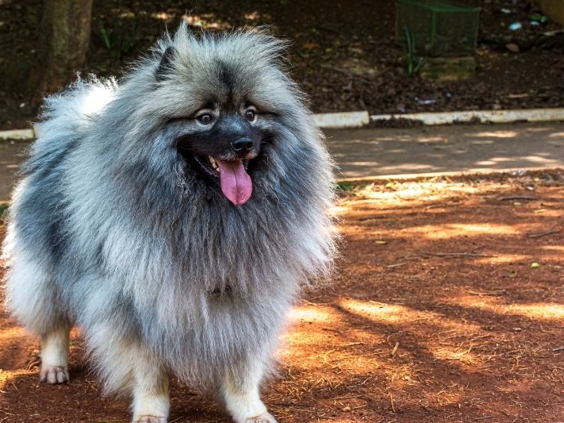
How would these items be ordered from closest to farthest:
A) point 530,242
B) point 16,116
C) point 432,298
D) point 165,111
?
point 165,111
point 432,298
point 530,242
point 16,116

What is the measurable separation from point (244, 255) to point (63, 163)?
1.10 metres

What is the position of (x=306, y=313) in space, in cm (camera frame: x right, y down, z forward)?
(15, 63, 513)

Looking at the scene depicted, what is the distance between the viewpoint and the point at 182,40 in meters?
3.50

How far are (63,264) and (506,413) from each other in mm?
2165

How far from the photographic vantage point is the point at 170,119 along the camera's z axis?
3.34 meters

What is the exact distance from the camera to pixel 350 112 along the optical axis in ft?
36.6

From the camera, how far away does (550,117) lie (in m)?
11.1

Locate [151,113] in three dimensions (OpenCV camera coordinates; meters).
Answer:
(-0.53, -0.40, 3.34)

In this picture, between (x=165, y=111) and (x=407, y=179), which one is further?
(x=407, y=179)

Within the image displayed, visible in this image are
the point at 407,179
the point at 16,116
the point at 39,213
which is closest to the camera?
the point at 39,213

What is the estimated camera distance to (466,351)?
4.46m

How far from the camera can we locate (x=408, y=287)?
5.41 metres

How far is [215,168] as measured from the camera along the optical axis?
336 centimetres

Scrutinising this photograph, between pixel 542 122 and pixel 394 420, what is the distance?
8103 mm

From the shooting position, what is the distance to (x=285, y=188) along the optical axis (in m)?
3.52

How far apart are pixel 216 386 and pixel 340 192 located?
4070 millimetres

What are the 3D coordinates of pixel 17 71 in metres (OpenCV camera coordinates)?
(-3.79, -2.01, 11.79)

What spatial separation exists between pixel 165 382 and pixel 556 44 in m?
11.3

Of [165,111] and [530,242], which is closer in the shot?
[165,111]

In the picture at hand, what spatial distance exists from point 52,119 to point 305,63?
8.74m

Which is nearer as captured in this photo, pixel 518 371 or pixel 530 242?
pixel 518 371

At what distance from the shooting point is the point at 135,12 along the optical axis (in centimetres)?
1379
